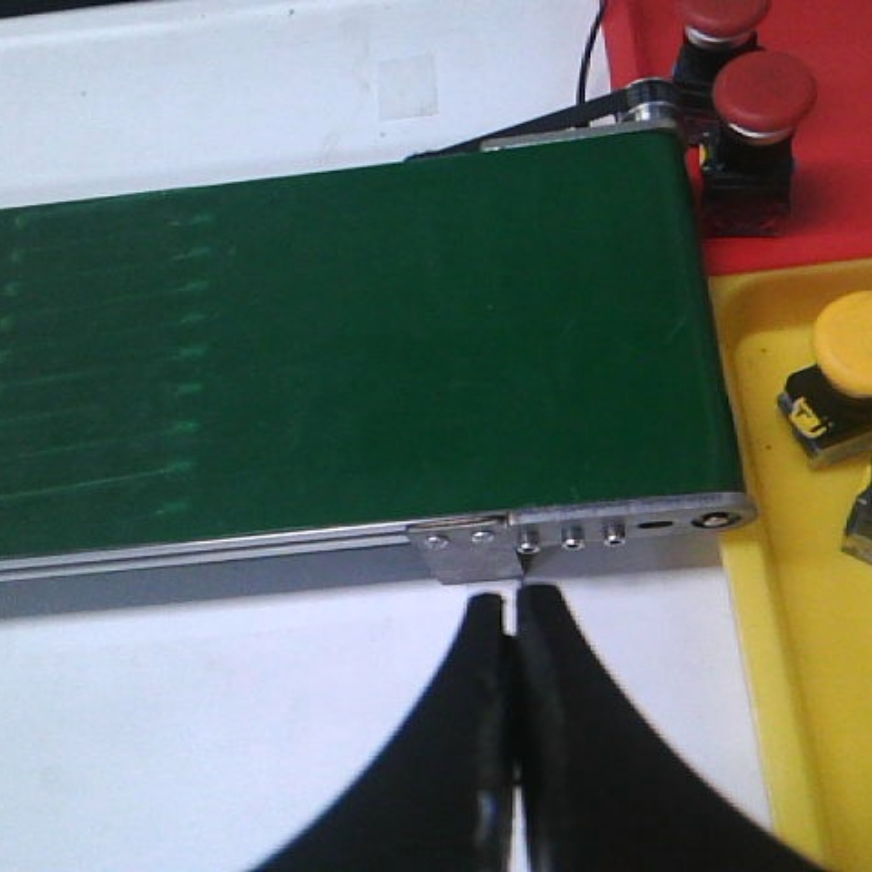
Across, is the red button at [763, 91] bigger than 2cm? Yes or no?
yes
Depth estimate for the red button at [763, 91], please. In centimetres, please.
33.4cm
